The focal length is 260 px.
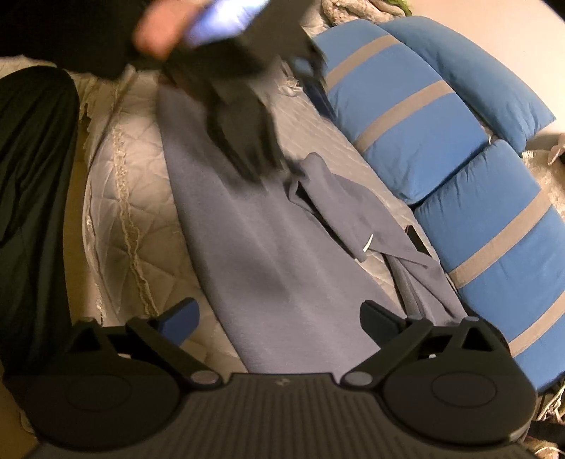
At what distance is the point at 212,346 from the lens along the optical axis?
0.182 metres

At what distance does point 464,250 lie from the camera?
1.531ft

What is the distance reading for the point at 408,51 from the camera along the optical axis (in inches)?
20.97

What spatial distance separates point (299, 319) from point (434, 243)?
452 mm

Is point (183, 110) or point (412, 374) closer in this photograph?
point (412, 374)

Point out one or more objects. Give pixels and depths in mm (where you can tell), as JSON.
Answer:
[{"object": "long grey-blue garment", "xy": [268, 254], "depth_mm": 243}, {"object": "quilted bed cover", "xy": [117, 184], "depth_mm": 233}, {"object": "crumpled sleeve", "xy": [338, 197], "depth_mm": 355}, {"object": "dark cloth", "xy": [31, 176]}]

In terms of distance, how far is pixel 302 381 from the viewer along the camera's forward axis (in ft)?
0.185

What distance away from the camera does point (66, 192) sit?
0.756 feet

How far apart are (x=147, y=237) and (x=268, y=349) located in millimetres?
139

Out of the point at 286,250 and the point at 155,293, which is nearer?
the point at 155,293

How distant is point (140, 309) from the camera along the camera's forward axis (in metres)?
0.182

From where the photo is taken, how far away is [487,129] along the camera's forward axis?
50.9 cm

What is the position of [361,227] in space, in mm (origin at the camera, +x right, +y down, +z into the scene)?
(113, -18, 355)

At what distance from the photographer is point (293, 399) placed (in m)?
0.050

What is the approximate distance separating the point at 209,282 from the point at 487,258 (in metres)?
0.549

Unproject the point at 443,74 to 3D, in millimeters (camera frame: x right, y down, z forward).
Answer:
(489, -496, 553)

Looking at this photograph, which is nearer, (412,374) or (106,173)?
(412,374)

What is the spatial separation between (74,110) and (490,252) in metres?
0.733
